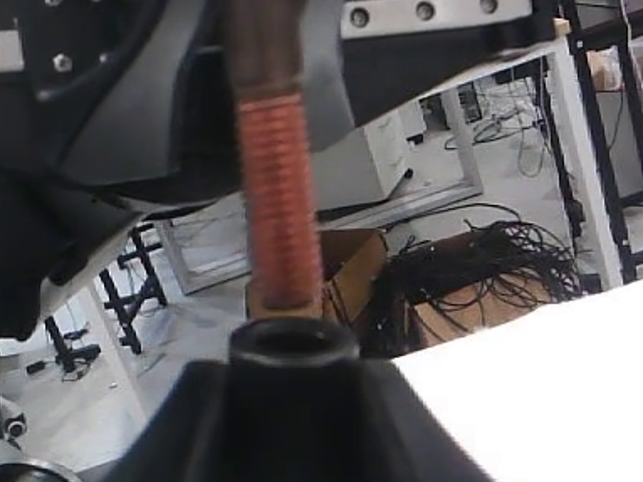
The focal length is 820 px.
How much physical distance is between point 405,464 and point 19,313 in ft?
0.693

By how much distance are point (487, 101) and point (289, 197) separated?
3.492 meters

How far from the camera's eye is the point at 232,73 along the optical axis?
102 millimetres

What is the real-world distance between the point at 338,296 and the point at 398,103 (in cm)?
192.1

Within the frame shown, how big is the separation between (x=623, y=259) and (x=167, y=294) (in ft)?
5.402

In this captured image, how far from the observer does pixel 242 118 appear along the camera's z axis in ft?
0.337

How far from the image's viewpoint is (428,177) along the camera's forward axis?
10.716 ft

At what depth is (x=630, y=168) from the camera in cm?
241.6

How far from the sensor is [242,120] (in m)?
0.103

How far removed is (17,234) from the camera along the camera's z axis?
259mm

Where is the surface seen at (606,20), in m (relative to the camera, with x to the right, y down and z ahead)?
(0.676, -0.523, 1.967)

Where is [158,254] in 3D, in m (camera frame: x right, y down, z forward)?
(-0.671, 0.055, 3.369)

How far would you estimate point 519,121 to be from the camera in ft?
11.167

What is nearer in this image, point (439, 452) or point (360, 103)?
point (439, 452)

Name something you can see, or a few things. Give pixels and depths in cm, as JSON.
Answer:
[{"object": "black sleeve", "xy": [291, 459], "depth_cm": 10.9}]

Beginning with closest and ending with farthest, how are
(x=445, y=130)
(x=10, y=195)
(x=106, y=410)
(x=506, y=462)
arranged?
(x=10, y=195)
(x=506, y=462)
(x=106, y=410)
(x=445, y=130)

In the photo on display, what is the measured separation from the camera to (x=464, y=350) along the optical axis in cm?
71.1

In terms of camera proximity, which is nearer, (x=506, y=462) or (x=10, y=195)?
(x=10, y=195)
